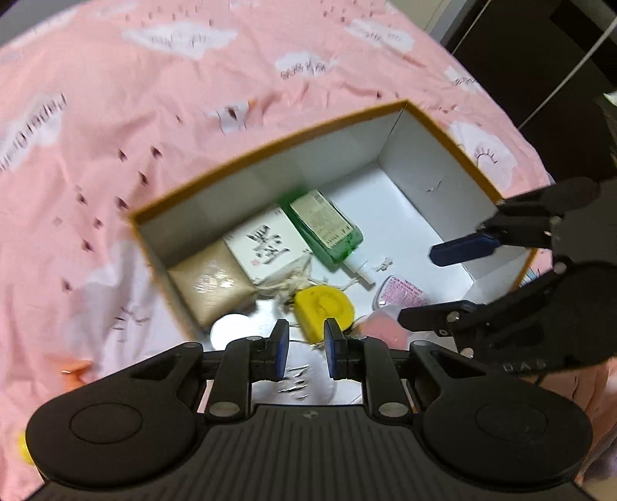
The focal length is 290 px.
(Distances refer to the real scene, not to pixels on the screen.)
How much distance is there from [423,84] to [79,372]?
31.95 inches

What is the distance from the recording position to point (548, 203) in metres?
0.138

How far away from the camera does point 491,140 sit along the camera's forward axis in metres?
0.426

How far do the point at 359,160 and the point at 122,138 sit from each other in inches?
12.61

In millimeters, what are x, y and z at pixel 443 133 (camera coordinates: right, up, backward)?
(143, 133, -266)

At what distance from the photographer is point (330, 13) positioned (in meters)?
0.625

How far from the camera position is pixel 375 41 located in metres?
0.609

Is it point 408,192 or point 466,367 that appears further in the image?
point 408,192

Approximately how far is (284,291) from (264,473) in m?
0.222

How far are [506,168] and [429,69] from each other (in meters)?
0.404

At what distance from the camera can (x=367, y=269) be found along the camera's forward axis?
291mm

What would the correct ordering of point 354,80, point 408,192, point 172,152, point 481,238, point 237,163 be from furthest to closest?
point 354,80 > point 408,192 > point 172,152 > point 237,163 > point 481,238

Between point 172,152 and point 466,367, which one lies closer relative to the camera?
point 466,367

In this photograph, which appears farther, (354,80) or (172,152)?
(354,80)

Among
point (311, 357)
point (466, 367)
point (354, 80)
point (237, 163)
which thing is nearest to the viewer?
point (466, 367)

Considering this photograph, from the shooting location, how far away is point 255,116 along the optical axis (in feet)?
1.168

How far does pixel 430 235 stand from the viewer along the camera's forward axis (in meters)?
0.347

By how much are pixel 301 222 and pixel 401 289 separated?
0.124 metres

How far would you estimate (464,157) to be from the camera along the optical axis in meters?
0.260

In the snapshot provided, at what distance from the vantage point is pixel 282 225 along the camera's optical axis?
283mm

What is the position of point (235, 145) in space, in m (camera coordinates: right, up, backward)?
(-0.085, 0.127, -0.302)

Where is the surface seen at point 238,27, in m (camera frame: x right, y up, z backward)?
(-0.163, 0.526, -0.487)

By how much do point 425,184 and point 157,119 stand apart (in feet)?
1.189
